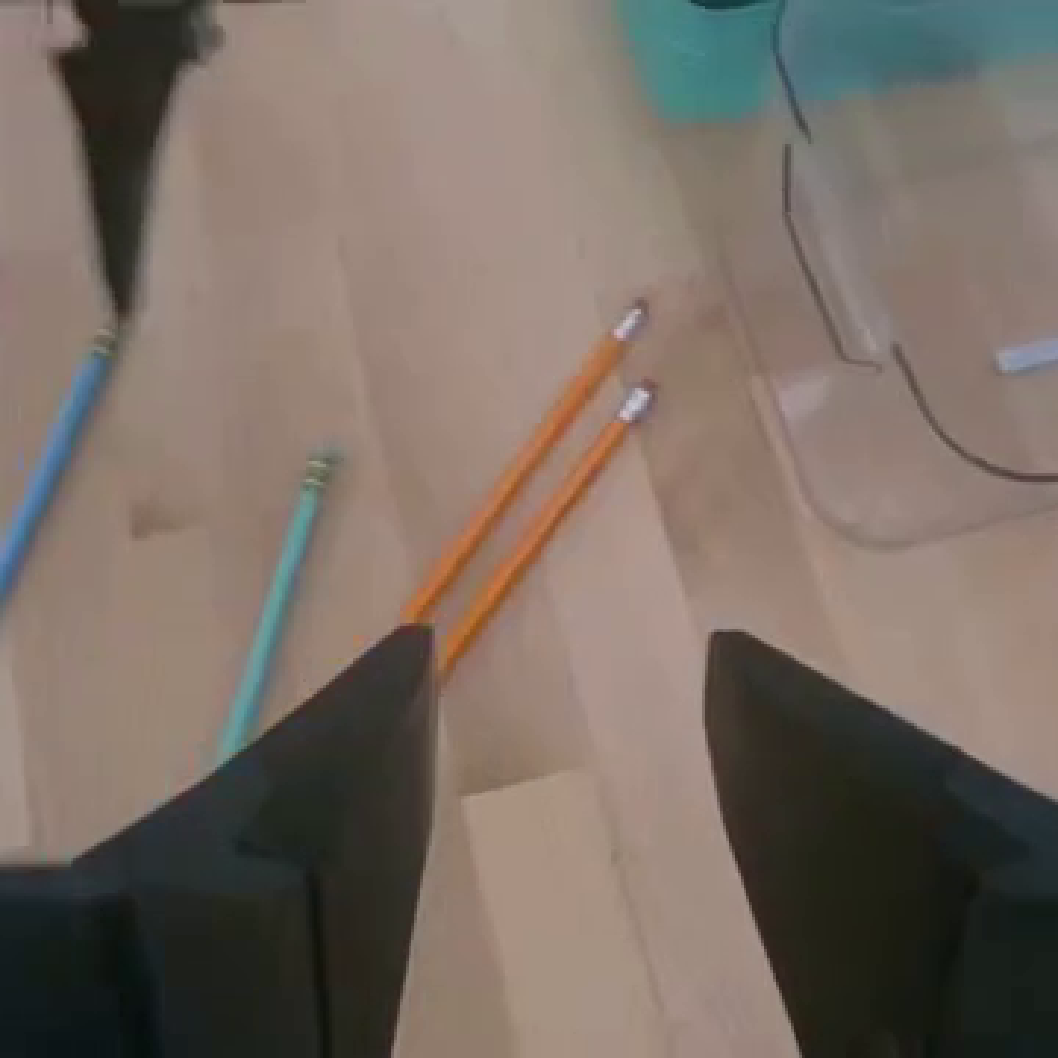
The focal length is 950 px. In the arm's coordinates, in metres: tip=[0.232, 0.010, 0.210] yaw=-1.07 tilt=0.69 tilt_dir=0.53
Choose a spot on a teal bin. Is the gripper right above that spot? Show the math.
Teal bin: at (700, 45)
Spot straight below the gripper: (535, 802)
Offset right in the image ≈ 0.062 m
Offset up in the image ≈ 0.267 m
Image right, in the arm's axes = (cos(yaw), sin(yaw)) = (cos(-1.07), sin(-1.07)) = (0.480, -0.877)
Image up, in the arm's axes = (-sin(yaw), cos(yaw)) = (0.877, 0.480)
Move = offset right · image right + offset up · image up = 0.062 · (0.480, -0.877) + 0.267 · (0.877, 0.480) = (0.264, 0.074) m
New position = tip + move = (0.232, 0.010) + (0.264, 0.074) = (0.496, 0.084) m
Length of the move = √(0.264² + 0.074²) = 0.274 m
Lined up (within 0.02 m)? 0.274 ≥ 0.02, so no
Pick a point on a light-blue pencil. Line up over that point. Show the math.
Light-blue pencil: at (321, 468)
Spot straight below the gripper: (535, 802)
Offset right in the image ≈ -0.077 m
Offset up in the image ≈ 0.116 m
Image right, in the arm's axes = (cos(yaw), sin(yaw)) = (cos(-1.07), sin(-1.07)) = (0.480, -0.877)
Image up, in the arm's axes = (-sin(yaw), cos(yaw)) = (0.877, 0.480)
Move = offset right · image right + offset up · image up = -0.077 · (0.480, -0.877) + 0.116 · (0.877, 0.480) = (0.065, 0.123) m
New position = tip + move = (0.232, 0.010) + (0.065, 0.123) = (0.297, 0.133) m
Length of the move = √(0.065² + 0.123²) = 0.139 m
Lined up already (within 0.02 m)? 0.139 ≥ 0.02, so no
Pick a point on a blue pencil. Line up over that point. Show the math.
Blue pencil: at (86, 386)
Spot straight below the gripper: (535, 802)
Offset right in the image ≈ -0.166 m
Offset up in the image ≈ 0.147 m
Image right, in the arm's axes = (cos(yaw), sin(yaw)) = (cos(-1.07), sin(-1.07)) = (0.480, -0.877)
Image up, in the arm's axes = (-sin(yaw), cos(yaw)) = (0.877, 0.480)
Move = offset right · image right + offset up · image up = -0.166 · (0.480, -0.877) + 0.147 · (0.877, 0.480) = (0.049, 0.216) m
New position = tip + move = (0.232, 0.010) + (0.049, 0.216) = (0.281, 0.226) m
Length of the move = √(0.049² + 0.216²) = 0.221 m
Lined up already (within 0.02 m)? 0.221 ≥ 0.02, so no
